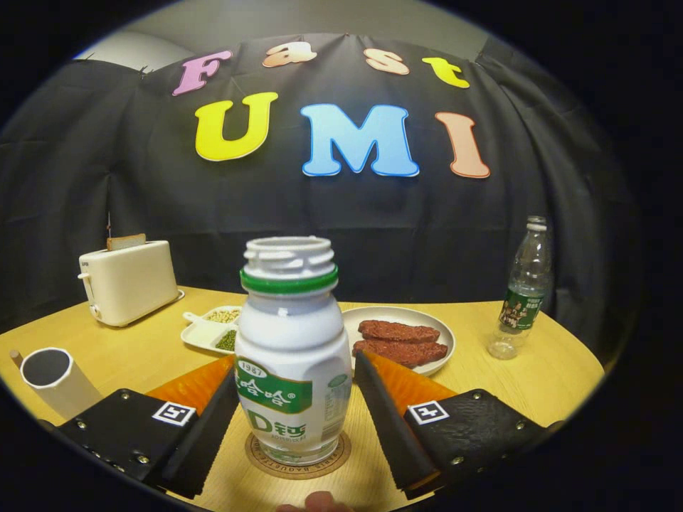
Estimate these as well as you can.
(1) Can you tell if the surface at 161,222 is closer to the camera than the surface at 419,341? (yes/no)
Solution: no
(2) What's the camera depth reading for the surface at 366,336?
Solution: 35 centimetres
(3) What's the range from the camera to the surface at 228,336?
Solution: 32 centimetres
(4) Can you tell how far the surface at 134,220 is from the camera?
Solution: 73 centimetres
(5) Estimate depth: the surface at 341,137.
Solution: 65 centimetres
